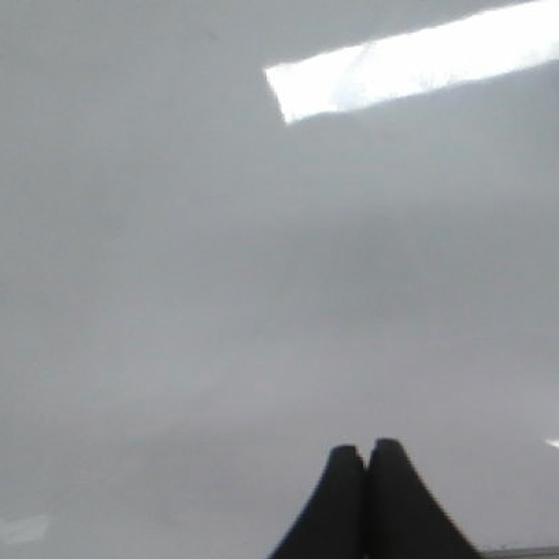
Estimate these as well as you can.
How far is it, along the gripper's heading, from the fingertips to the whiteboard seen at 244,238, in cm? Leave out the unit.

12.9

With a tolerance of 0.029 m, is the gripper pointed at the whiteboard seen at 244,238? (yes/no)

no

